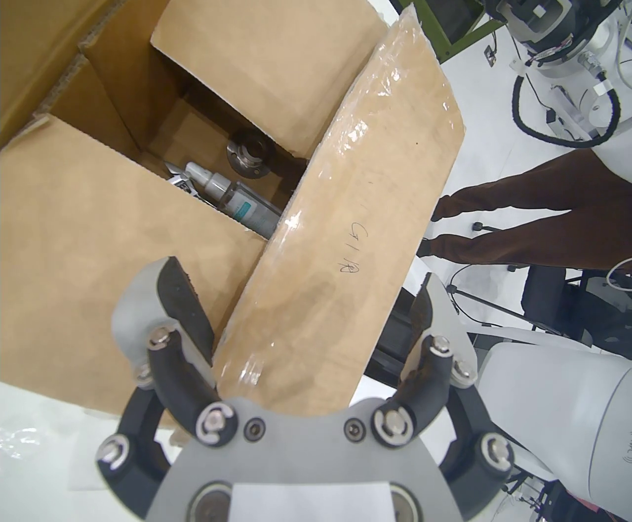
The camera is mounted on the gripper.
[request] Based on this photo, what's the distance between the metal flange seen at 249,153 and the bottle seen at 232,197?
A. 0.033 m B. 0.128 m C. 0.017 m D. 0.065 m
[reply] D
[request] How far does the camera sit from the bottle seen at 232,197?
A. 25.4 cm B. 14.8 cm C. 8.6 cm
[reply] A
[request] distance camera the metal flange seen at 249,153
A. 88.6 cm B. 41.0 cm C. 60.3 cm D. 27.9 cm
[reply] D
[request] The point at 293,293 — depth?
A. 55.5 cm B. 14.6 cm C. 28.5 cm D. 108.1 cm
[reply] B
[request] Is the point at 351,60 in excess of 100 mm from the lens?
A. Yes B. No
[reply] A
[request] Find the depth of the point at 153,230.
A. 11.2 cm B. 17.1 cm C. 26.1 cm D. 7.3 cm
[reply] A
